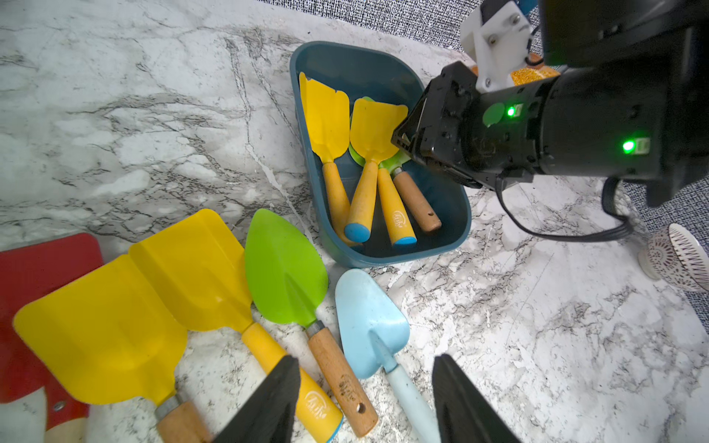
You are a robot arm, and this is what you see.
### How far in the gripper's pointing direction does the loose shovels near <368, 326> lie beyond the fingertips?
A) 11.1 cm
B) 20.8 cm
A) 11.1 cm

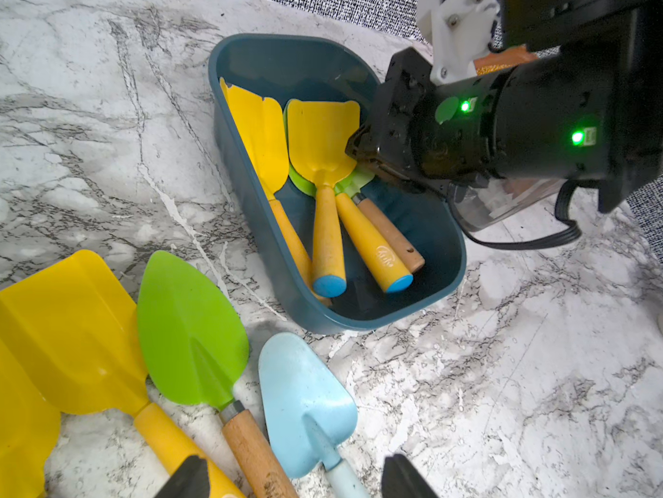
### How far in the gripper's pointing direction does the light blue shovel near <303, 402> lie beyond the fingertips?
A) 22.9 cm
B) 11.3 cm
B) 11.3 cm

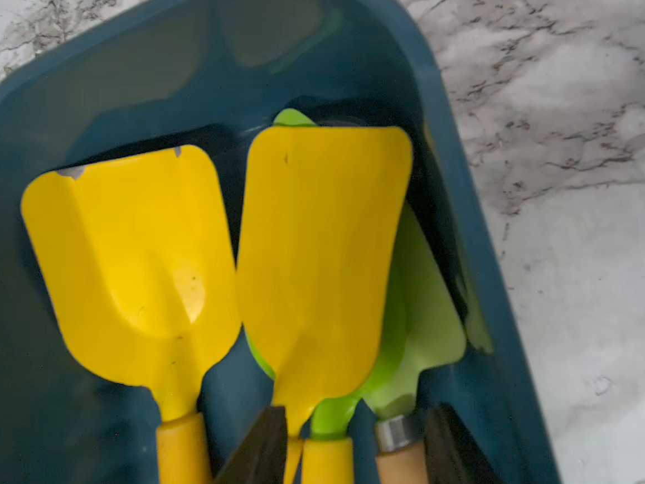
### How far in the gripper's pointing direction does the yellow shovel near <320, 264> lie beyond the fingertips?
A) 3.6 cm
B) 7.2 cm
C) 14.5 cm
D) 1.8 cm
A) 3.6 cm

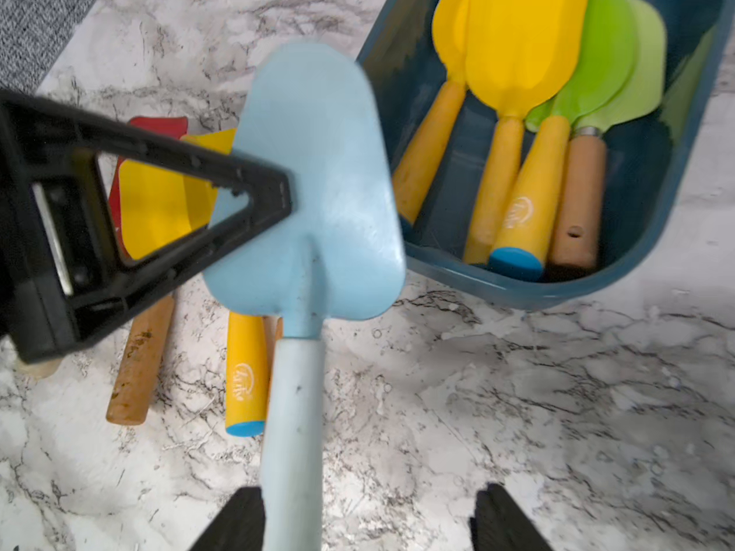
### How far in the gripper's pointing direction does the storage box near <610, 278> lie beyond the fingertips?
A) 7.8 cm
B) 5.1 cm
A) 7.8 cm

